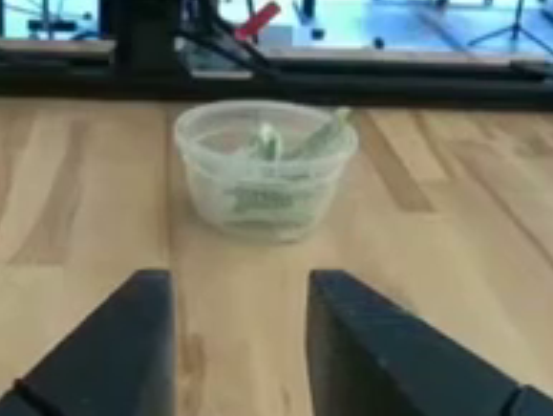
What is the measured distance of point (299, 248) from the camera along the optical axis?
53.1 centimetres

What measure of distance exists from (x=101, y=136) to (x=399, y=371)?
1.977 ft

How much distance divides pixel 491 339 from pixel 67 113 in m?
0.38

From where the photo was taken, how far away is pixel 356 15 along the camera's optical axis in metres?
4.37

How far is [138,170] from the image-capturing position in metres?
0.61

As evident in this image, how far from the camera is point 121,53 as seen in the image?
2.439ft

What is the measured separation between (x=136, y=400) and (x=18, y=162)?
0.56 meters

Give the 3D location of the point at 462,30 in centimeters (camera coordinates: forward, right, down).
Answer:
(420.6, 81.1, -79.1)

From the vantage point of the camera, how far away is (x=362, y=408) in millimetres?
89

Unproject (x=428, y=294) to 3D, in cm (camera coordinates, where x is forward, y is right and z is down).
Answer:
(49.5, 7.6, 4.4)

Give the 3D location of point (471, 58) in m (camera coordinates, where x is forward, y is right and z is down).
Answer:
(0.879, 0.177, -0.139)

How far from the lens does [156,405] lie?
0.08 meters

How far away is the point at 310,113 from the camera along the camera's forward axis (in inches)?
22.79

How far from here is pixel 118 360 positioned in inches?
3.15

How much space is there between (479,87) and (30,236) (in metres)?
0.43

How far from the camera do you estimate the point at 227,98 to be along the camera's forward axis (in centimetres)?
75.7
